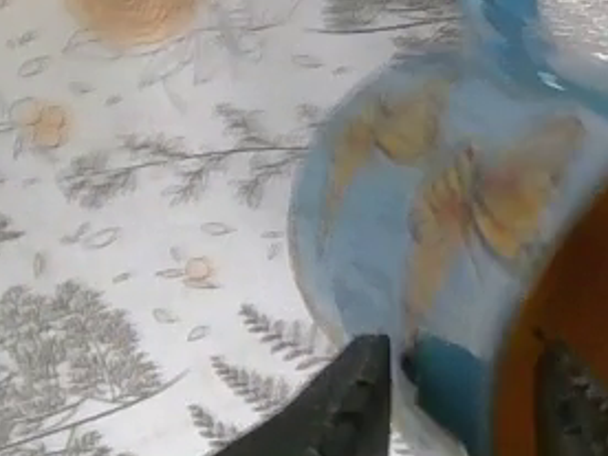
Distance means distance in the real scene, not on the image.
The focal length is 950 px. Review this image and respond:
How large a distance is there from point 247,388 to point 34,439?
2.75 inches

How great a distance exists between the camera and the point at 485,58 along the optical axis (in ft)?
0.57

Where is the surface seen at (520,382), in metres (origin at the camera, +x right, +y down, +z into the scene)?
(0.031, 0.022, 0.130)

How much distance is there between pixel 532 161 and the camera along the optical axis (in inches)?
5.22

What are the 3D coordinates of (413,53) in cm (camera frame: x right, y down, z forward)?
(3.7, -5.9, 31.8)

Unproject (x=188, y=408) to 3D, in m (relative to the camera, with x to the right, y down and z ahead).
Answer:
(-0.037, 0.060, 0.327)

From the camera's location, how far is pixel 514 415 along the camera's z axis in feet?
0.42

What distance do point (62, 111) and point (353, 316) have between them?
0.18 meters

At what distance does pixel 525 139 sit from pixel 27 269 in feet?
0.72

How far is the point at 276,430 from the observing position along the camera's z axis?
0.335 ft

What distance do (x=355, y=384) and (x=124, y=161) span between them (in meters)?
0.22

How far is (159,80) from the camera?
1.043 feet

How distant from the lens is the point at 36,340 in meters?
0.32

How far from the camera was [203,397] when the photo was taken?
12.87 inches

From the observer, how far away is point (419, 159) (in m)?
0.16

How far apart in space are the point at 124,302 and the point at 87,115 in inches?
2.42

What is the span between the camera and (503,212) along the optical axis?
0.13 m

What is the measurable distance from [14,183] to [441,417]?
22.0 centimetres
